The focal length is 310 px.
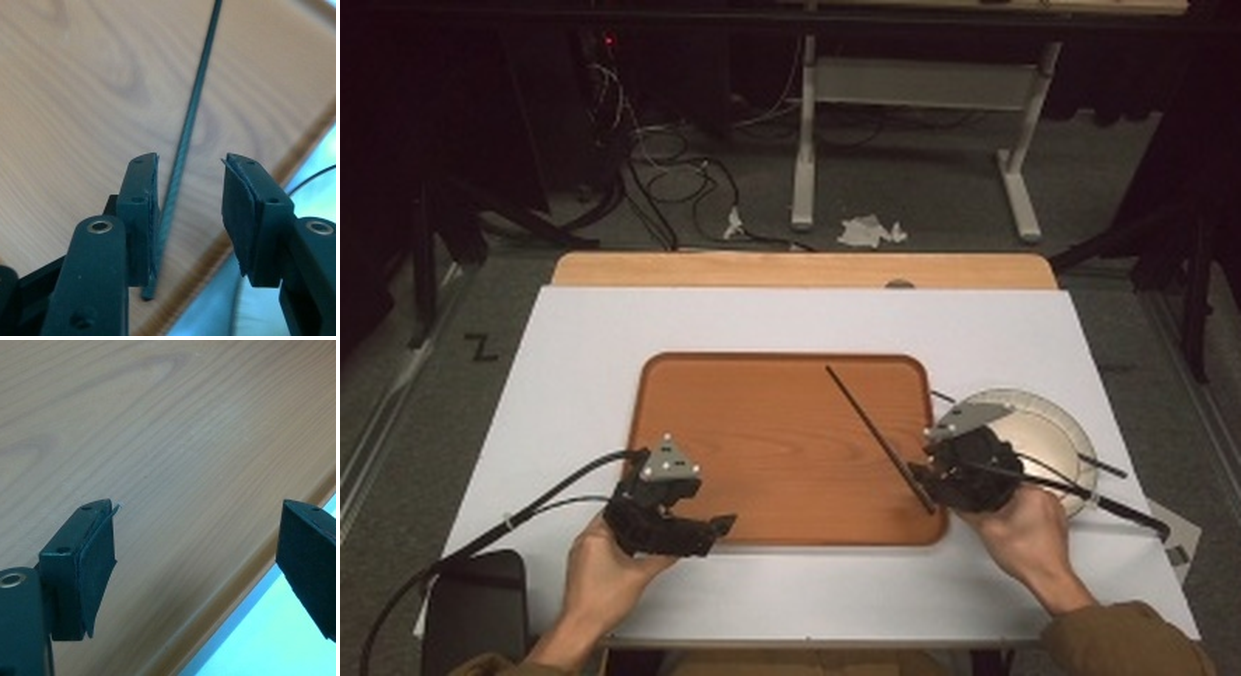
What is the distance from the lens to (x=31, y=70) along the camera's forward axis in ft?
0.583

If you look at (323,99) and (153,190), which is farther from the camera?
(323,99)

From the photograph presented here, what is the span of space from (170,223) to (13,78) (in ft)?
0.402

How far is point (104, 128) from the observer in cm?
17.0

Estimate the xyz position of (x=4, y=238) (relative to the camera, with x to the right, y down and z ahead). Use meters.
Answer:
(-0.079, 0.034, 0.146)

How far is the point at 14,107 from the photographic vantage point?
6.65 inches

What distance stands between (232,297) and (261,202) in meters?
0.093

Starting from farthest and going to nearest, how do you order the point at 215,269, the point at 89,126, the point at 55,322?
the point at 89,126 → the point at 215,269 → the point at 55,322

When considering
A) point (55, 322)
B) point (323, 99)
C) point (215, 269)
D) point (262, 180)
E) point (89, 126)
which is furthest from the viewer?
point (323, 99)

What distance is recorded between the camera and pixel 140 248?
0.077m

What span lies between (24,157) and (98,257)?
0.390 feet

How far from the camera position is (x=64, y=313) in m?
0.048

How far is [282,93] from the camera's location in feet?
0.626

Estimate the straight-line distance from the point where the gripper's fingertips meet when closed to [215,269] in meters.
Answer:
0.054

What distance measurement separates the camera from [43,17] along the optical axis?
192 millimetres

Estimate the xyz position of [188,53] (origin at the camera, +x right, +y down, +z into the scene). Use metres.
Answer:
(0.013, -0.073, 0.193)

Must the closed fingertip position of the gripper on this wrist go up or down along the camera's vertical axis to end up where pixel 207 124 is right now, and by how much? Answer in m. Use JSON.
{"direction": "up", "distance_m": 0.032}

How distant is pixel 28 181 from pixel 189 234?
3.44 inches

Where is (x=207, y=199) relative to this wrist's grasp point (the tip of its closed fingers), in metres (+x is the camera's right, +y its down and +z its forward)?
(0.014, 0.010, 0.050)

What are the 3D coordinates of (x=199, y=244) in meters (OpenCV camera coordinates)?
(0.016, 0.039, 0.154)

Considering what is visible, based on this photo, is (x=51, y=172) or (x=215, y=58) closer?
(x=51, y=172)

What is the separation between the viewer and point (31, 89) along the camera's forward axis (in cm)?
17.4

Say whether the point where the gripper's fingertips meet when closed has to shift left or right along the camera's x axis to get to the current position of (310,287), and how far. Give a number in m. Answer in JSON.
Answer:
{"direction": "right", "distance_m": 0.020}

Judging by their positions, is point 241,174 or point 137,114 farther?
point 137,114

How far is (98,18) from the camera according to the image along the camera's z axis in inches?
7.69

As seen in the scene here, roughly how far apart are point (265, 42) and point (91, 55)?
4.48 inches
